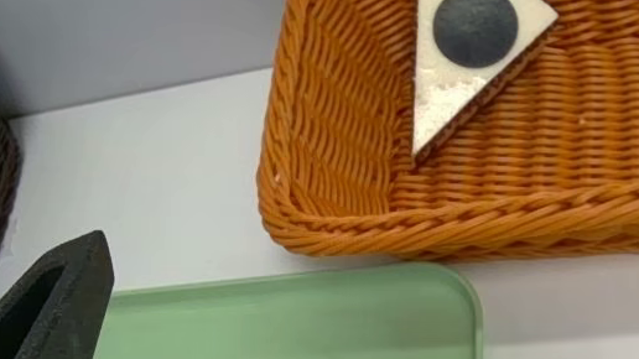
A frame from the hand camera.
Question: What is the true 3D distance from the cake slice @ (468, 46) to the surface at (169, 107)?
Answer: 23.6 centimeters.

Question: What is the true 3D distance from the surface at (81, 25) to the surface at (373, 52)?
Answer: 19.3 centimeters.

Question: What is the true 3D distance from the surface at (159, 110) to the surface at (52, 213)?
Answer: 9.8 centimeters.

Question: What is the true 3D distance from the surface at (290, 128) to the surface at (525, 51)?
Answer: 12.2 centimeters.

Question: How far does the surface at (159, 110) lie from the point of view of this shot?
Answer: 55.6 centimeters.

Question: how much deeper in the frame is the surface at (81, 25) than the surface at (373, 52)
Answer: 6.9 centimeters.

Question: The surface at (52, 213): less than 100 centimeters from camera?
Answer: Yes.

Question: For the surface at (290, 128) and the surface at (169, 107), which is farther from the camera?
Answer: The surface at (169, 107).

